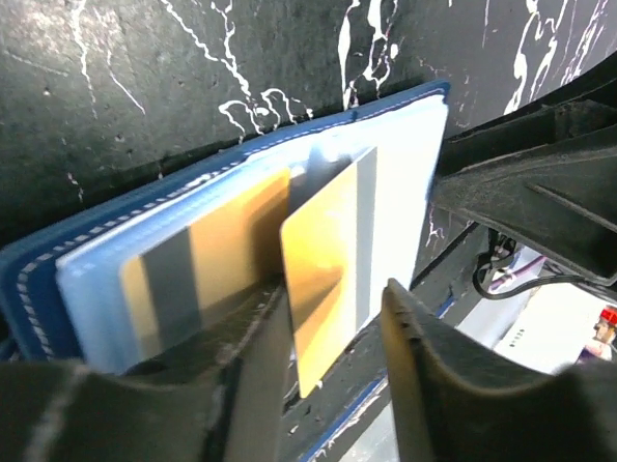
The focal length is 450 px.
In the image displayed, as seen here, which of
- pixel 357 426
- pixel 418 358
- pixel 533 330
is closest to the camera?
pixel 418 358

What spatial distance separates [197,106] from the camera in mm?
103

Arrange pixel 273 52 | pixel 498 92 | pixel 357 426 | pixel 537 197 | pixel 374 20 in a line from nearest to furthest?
pixel 273 52 → pixel 374 20 → pixel 537 197 → pixel 498 92 → pixel 357 426

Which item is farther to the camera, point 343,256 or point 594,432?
point 343,256

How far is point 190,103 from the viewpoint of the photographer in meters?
0.10

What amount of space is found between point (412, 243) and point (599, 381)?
170 millimetres

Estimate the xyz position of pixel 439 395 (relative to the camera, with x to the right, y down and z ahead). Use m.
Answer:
(0.019, 0.023, 0.062)

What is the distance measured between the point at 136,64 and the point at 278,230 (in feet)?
0.19

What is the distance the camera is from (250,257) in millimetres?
123

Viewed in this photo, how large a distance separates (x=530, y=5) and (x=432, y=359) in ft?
0.69

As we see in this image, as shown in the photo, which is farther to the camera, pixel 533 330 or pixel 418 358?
pixel 533 330

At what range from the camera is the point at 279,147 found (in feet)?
0.40

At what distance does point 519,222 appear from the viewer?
17.8 cm

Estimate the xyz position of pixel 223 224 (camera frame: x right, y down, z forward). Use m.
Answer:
(-0.020, -0.002, 0.109)

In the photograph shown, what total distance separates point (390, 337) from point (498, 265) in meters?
0.29

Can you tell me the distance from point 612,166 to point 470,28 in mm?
78

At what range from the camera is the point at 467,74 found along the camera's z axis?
7.66 inches

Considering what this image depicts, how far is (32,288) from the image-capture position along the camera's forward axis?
0.270 feet

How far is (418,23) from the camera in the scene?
15.0 centimetres

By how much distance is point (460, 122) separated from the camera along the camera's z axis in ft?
0.70

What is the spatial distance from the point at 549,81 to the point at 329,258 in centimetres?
23.9

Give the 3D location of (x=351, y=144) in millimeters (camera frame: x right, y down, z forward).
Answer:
(13, -27, 138)

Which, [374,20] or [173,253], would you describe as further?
[374,20]
